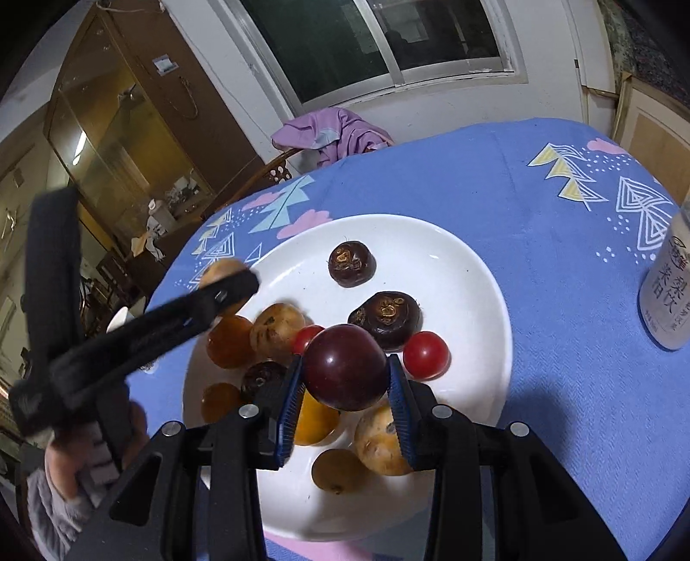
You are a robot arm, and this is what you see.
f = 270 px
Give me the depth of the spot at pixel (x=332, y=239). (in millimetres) That's 253 millimetres.
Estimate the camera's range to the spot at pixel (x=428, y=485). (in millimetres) I'd estimate 96 millimetres.
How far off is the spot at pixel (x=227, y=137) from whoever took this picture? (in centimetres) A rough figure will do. 104 centimetres or so.
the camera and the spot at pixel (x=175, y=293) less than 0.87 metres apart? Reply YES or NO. YES
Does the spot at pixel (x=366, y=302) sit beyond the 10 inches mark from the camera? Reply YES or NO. NO
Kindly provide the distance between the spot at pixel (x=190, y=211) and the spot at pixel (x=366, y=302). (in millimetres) 1204 millimetres or so.
